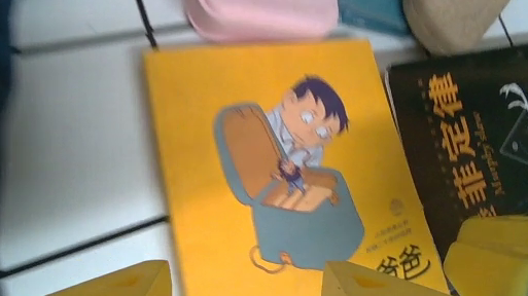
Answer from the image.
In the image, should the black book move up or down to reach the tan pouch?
up
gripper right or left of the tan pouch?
left
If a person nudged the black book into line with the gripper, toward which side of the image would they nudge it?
left
